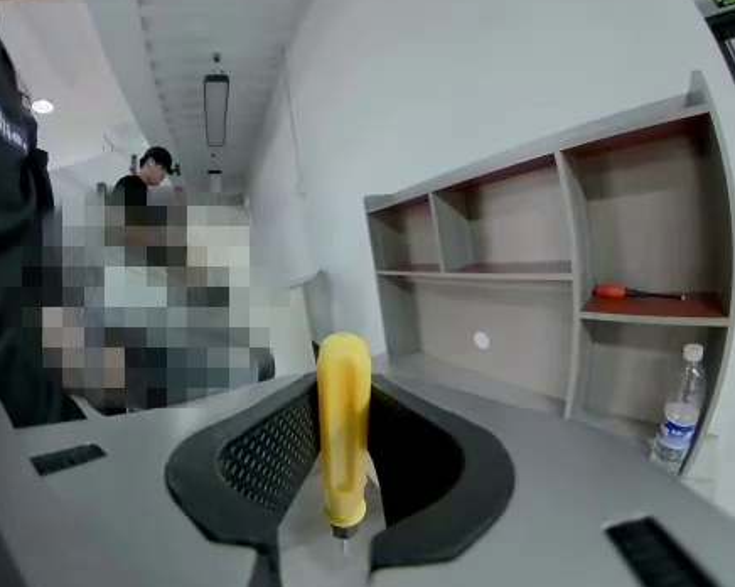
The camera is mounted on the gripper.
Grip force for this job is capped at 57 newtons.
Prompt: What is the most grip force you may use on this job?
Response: I may use at most 57 newtons of grip force.

Prompt: Which of the spot at (547, 338) and the handle at pixel (346, 430) is at the front, depth-wise?
Response: handle at pixel (346, 430)

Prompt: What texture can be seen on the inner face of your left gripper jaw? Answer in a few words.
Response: A grid of small raised bumps

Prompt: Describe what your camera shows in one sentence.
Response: A black gripper holds a yellow-handled screwdriver above a grey desk, with a shelf unit holding another screwdriver and a plastic bottle on the right and a person in a cap in the background.

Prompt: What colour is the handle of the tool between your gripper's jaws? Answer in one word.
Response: Yellow

Prompt: Is the spot at (440, 166) less than 100 centimetres out from the lens? Answer yes or no.
Response: Yes

Prompt: Distance of the spot at (346, 361) from the lens in cm? Digits only.
Response: 8.4

Prompt: which of the spot at (348, 373) and the spot at (346, 105) does the camera see from farther away
Response: spot at (346, 105)

